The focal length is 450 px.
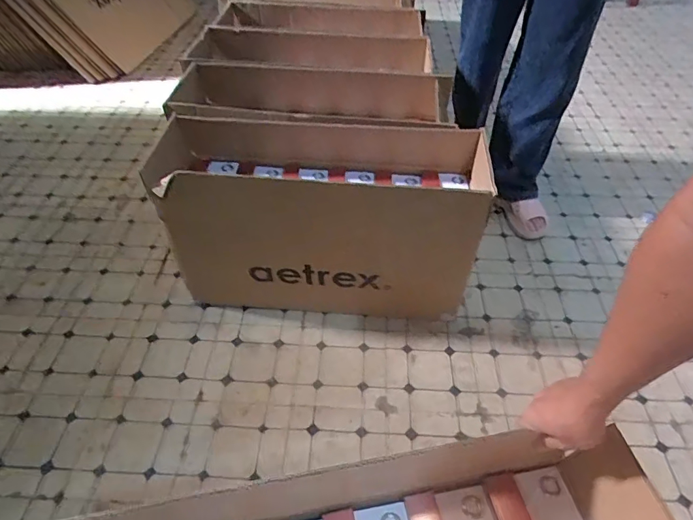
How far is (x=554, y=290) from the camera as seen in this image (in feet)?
3.893

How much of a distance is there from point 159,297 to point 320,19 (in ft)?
3.586

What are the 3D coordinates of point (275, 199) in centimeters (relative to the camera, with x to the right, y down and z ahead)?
(-13.7, -11.6, 86.8)

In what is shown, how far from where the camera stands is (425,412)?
3.147 ft

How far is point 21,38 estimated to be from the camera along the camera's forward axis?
198.7 centimetres

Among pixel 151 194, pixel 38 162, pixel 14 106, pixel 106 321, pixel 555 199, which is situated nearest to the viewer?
pixel 151 194

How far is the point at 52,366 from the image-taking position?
102.4 centimetres

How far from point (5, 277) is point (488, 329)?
128.3 centimetres

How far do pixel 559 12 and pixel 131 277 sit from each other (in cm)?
123.1

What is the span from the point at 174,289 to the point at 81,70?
56.78 inches

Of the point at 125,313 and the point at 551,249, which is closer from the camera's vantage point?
the point at 125,313

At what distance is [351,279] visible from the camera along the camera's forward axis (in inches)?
40.12

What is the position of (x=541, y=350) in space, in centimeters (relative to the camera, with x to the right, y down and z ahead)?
(45.8, 21.2, 106.0)

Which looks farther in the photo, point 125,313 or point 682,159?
point 682,159

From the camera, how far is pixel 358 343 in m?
1.068

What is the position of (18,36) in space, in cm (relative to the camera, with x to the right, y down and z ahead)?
(-143.4, -97.5, 197.6)

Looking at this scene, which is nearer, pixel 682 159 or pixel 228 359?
pixel 228 359

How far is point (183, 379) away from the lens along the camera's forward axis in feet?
3.285

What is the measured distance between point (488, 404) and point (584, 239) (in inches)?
24.19

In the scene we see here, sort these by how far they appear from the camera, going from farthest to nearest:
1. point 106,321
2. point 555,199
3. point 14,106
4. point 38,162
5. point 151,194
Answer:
point 14,106, point 38,162, point 555,199, point 106,321, point 151,194

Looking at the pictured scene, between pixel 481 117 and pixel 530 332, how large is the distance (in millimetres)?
639

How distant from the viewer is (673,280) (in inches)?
12.43

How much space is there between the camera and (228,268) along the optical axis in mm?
1033
